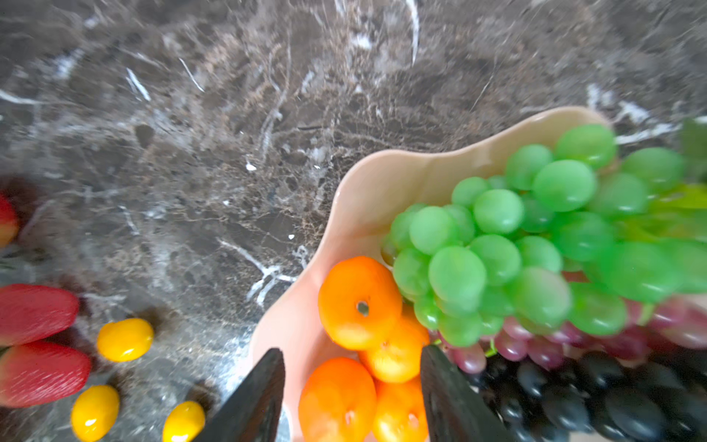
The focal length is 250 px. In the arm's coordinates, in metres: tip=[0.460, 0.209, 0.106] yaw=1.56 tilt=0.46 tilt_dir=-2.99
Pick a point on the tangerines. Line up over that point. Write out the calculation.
Tangerines: pixel (357, 302)
Where the gripper would land: (354, 332)
Error right in the image ≈ 0.002 m
Error up in the image ≈ 0.013 m
Image right, in the arm's axes = (cos(yaw), sin(yaw)) = (cos(1.56), sin(1.56)) = (0.011, 1.000)
Image up, in the arm's axes = (-sin(yaw), cos(yaw)) = (-1.000, 0.011)
Move = error right × image right + error up × image up = 0.002 × (0.011, 1.000) + 0.013 × (-1.000, 0.011) = (-0.013, 0.002) m
Target = tip + move = (0.460, 0.209) + (-0.013, 0.002) = (0.447, 0.211) m
Length of the move = √((-0.013)² + 0.002²) = 0.013 m
Lined up before the move (within 0.02 m)? 0.013 < 0.02, so yes
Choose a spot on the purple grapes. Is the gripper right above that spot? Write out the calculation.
Purple grapes: pixel (516, 344)
Where the gripper would land: (354, 332)
Error right in the image ≈ 0.092 m
Error up in the image ≈ -0.019 m
Image right, in the arm's axes = (cos(yaw), sin(yaw)) = (cos(1.56), sin(1.56)) = (0.011, 1.000)
Image up, in the arm's axes = (-sin(yaw), cos(yaw)) = (-1.000, 0.011)
Move = error right × image right + error up × image up = 0.092 × (0.011, 1.000) + (-0.019) × (-1.000, 0.011) = (0.020, 0.092) m
Target = tip + move = (0.460, 0.209) + (0.020, 0.092) = (0.480, 0.301) m
Length of the move = √(0.020² + 0.092²) = 0.094 m
Lined up (within 0.02 m)? 0.094 ≥ 0.02, so no
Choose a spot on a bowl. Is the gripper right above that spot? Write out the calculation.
Bowl: pixel (367, 179)
Where the gripper would land: (354, 332)
Error right in the image ≈ 0.007 m
Error up in the image ≈ 0.067 m
Image right, in the arm's axes = (cos(yaw), sin(yaw)) = (cos(1.56), sin(1.56)) = (0.011, 1.000)
Image up, in the arm's axes = (-sin(yaw), cos(yaw)) = (-1.000, 0.011)
Move = error right × image right + error up × image up = 0.007 × (0.011, 1.000) + 0.067 × (-1.000, 0.011) = (-0.067, 0.008) m
Target = tip + move = (0.460, 0.209) + (-0.067, 0.008) = (0.393, 0.217) m
Length of the move = √((-0.067)² + 0.008²) = 0.067 m
Lined up (within 0.02 m)? 0.067 ≥ 0.02, so no
